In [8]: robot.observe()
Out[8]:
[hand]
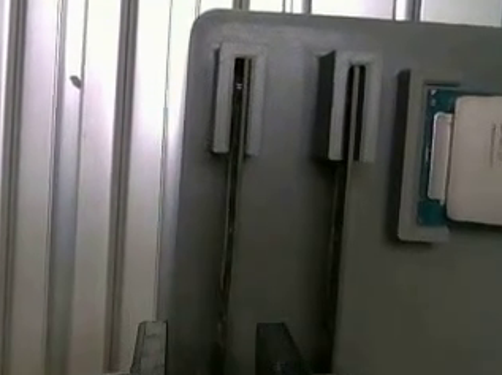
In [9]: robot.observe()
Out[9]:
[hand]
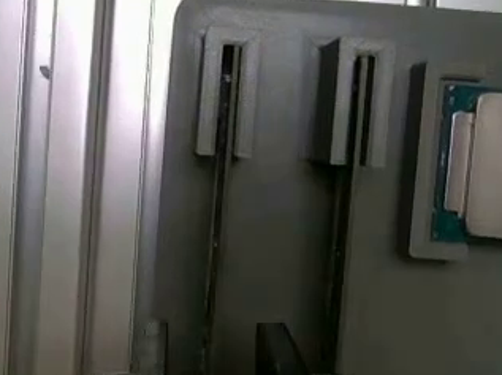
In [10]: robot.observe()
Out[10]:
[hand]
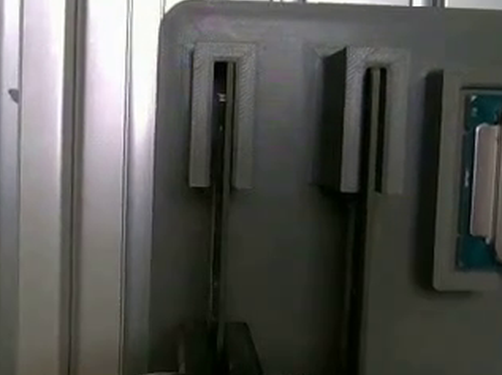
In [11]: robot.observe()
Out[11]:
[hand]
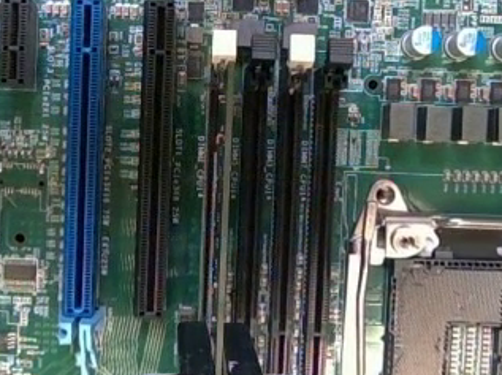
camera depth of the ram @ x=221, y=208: 18.2 cm
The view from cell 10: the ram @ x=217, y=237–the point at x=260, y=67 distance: 4.8 cm
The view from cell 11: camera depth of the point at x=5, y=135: 17.7 cm
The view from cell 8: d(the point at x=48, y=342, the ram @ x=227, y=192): 8.8 cm
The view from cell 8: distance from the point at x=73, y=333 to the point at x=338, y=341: 9.6 cm
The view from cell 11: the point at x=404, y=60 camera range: 18.9 cm
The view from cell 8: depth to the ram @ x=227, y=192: 21.9 cm
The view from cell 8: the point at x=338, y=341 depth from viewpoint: 22.8 cm
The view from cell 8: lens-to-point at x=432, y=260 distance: 23.1 cm
